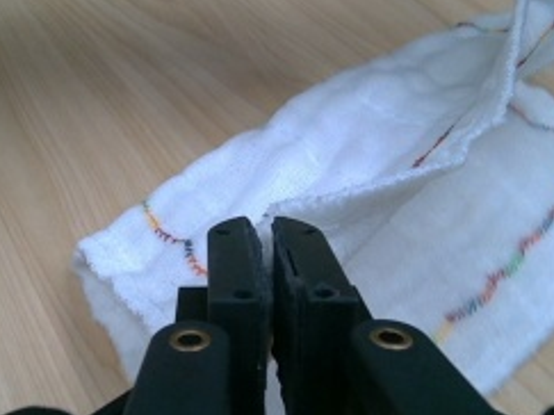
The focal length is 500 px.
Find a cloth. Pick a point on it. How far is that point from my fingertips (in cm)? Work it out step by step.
Where the fingertips would meet: at (259, 252), depth ≈ 11.2 cm
Cloth: at (470, 194), depth ≈ 23.5 cm
Forward = object depth - fingertip depth = 23.5 - 11.2 = 12.3 cm
Right of the fingertips ≈ 11.0 cm
Down from the fingertips ≈ -2.0 cm
Straight-line distance = √(forward² + right² + down²) = √(12.3² + 11.0² + (-2.0)²) = 16.6 cm
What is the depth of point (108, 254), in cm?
19.4
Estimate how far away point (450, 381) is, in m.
0.060
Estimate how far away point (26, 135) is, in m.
0.229
